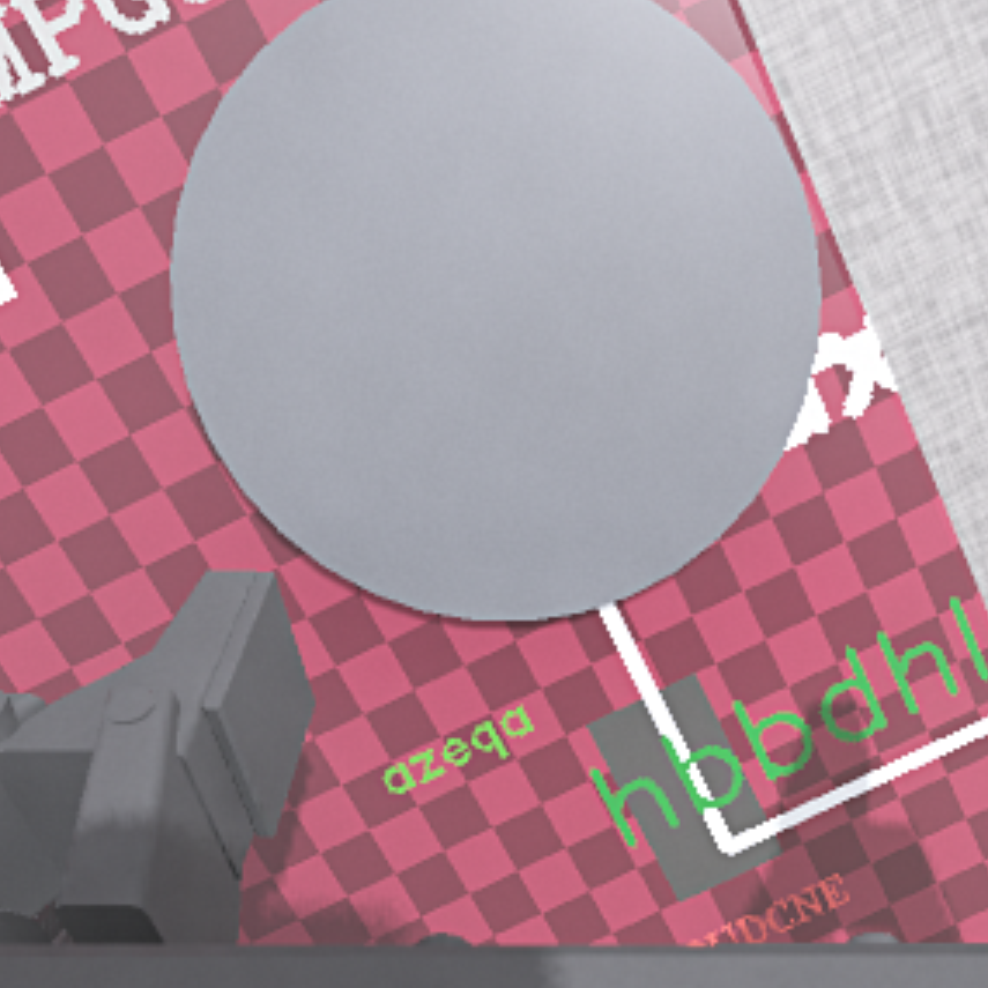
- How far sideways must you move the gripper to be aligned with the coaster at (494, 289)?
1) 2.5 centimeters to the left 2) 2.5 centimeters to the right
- 1)
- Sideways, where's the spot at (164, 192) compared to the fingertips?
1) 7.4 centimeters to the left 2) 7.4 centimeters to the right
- 1)
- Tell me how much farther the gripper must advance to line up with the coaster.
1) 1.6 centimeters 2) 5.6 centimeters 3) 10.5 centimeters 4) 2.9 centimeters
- 2)
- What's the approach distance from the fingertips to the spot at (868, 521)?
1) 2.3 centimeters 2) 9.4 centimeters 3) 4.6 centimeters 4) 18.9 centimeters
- 3)
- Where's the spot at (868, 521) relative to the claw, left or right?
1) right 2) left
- 1)
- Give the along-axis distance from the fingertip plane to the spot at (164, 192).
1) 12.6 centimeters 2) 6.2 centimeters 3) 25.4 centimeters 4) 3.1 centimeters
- 2)
